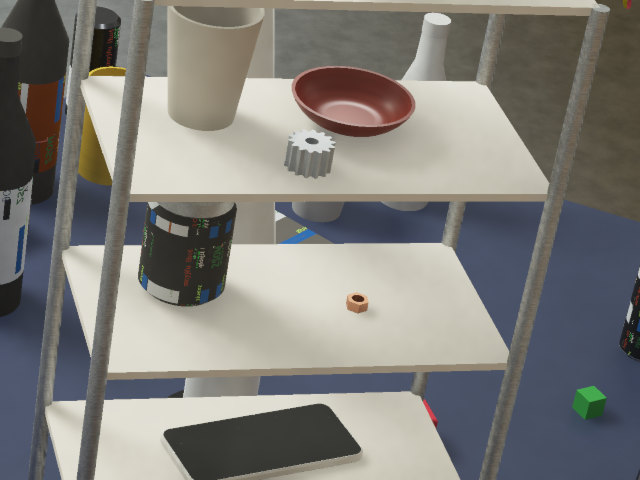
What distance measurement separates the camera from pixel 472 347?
70.21 inches

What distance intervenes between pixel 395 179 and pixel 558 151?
12.2 centimetres

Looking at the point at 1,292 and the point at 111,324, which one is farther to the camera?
the point at 1,292

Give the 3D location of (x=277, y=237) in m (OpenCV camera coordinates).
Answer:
(-0.046, -0.003, 2.466)

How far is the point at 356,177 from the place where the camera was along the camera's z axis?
1.67m

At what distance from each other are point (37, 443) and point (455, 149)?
458 mm

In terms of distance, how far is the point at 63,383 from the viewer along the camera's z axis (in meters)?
2.20

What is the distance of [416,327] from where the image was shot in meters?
1.80

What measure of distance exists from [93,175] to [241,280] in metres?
0.75

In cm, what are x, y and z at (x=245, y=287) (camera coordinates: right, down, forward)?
(-6.0, 3.8, 180.7)

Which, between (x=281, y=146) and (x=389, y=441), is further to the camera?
(x=389, y=441)

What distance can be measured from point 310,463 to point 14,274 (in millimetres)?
519

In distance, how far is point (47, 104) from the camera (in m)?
2.41

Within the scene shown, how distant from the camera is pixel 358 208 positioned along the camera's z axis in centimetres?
257.6

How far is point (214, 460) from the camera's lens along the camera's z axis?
185.1cm

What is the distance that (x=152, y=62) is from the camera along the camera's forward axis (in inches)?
186.93

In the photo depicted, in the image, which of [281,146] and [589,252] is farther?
[589,252]
